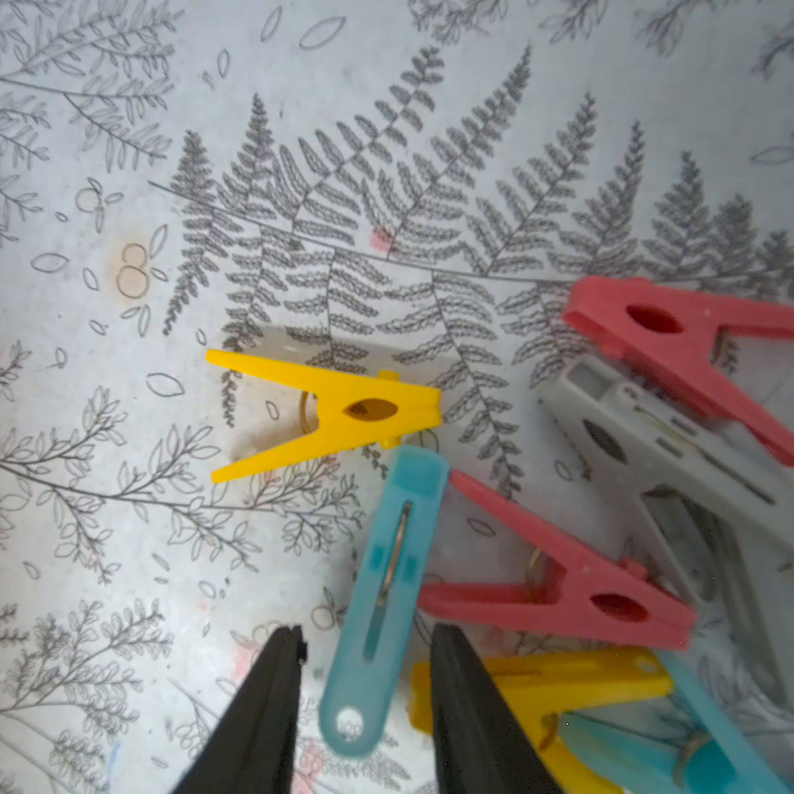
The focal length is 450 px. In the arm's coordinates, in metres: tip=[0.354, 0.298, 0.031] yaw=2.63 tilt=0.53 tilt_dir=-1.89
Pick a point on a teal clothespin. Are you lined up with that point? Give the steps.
Teal clothespin: at (389, 549)
Where the gripper would land: (367, 651)
Error right in the picture ~ 0.005 m
Error up in the picture ~ 0.020 m
Picture right, in the arm's axes = (cos(yaw), sin(yaw)) = (cos(2.63), sin(2.63)) = (-0.872, 0.490)
Picture up, in the arm's axes = (-sin(yaw), cos(yaw)) = (-0.490, -0.872)
Move = error right * picture right + error up * picture up = 0.005 * (-0.872, 0.490) + 0.020 * (-0.490, -0.872) = (-0.014, -0.015) m
Goal = tip + move = (0.354, 0.298) + (-0.014, -0.015) = (0.340, 0.283) m
Distance to move = sqrt((-0.014)**2 + (-0.015)**2) = 0.021 m
Lined up (within 0.02 m)? 0.021 >= 0.02, so no
